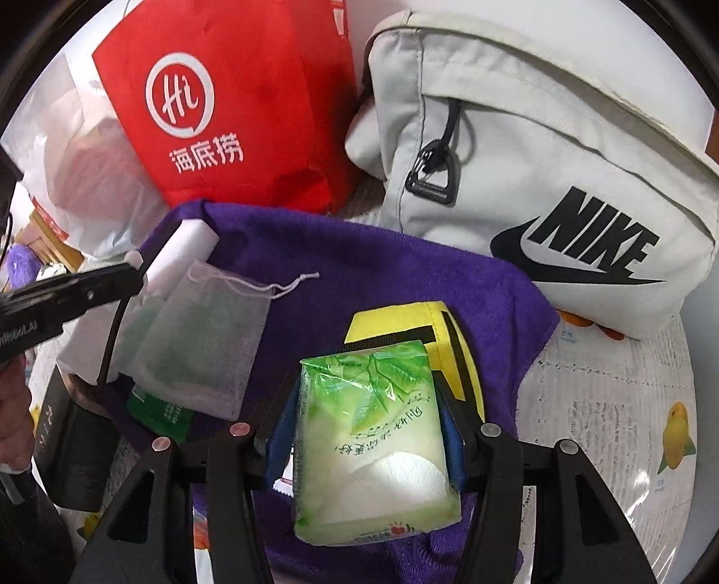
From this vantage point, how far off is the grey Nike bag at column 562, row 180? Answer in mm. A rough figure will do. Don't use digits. one hundred nine millimetres
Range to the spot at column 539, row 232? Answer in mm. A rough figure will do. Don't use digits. one hundred thirty-two millimetres
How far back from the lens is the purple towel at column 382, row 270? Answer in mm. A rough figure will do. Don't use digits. one hundred ninety-three millimetres
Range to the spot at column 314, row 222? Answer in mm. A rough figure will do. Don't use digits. one hundred ninety-nine millimetres
